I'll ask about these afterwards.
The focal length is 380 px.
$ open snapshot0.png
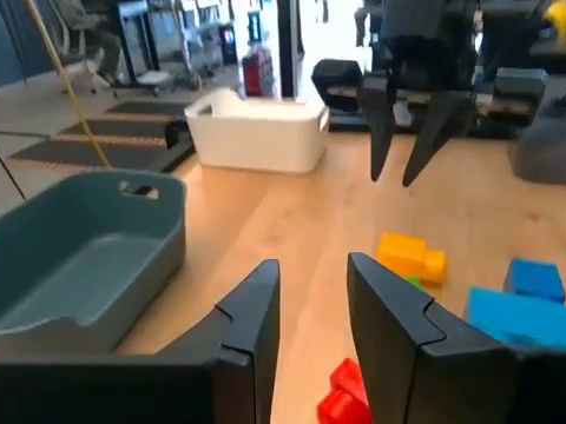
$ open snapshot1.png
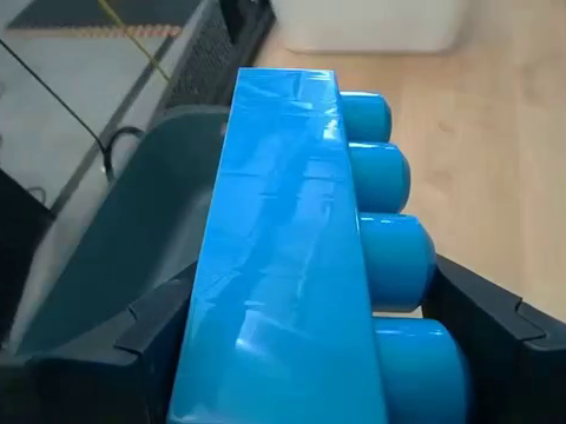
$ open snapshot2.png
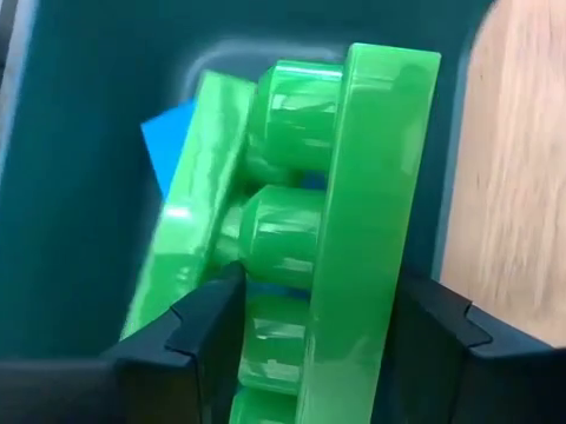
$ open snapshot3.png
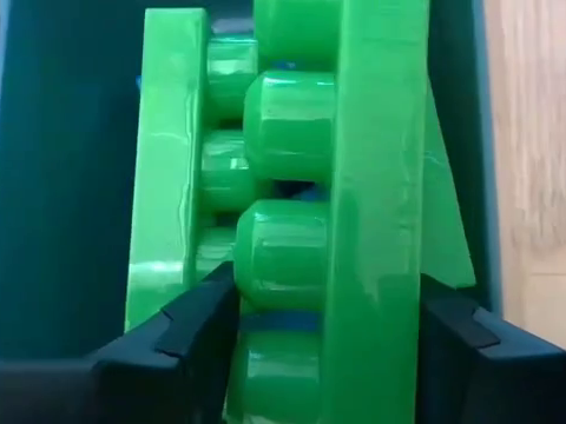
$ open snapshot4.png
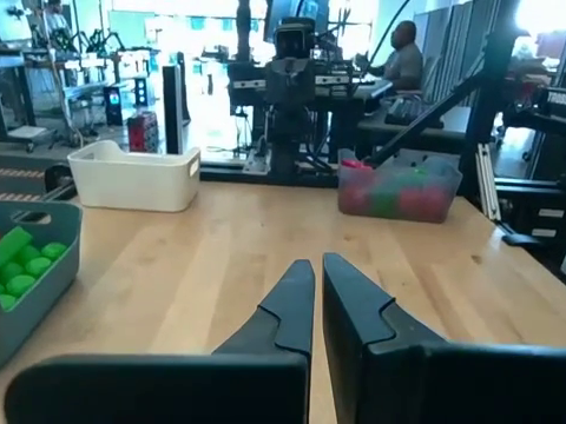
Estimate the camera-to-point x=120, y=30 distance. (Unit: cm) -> ~386.3 cm.
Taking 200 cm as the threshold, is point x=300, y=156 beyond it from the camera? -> No.
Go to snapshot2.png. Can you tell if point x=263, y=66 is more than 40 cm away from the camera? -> No.
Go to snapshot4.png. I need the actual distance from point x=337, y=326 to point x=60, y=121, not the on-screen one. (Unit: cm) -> ~524.3 cm.
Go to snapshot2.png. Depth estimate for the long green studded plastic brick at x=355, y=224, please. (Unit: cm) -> ~8.5 cm.
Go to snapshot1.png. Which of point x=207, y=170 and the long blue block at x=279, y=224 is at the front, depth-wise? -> The long blue block at x=279, y=224.
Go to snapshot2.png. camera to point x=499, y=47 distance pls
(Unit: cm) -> ~16.2 cm.
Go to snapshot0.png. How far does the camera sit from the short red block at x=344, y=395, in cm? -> ~22.1 cm.
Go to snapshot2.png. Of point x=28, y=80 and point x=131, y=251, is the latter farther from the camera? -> Yes.
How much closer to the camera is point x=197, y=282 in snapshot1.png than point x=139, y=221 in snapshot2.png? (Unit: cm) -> 9.6 cm.
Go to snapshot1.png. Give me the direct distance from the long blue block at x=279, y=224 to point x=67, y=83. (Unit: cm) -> ~231.9 cm.
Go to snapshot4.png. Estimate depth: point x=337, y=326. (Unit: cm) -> ~7.9 cm.
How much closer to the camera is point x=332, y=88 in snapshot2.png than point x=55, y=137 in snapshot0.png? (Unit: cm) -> 312.8 cm.
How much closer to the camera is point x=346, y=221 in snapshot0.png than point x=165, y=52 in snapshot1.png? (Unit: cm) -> 157.4 cm.
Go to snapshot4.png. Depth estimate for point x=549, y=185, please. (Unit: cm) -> ~78.8 cm.
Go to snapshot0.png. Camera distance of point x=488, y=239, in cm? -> ~38.4 cm.
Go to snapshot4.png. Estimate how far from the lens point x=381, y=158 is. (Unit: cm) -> ~74.0 cm.
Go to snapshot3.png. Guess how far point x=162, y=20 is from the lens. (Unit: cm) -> ~10.4 cm.
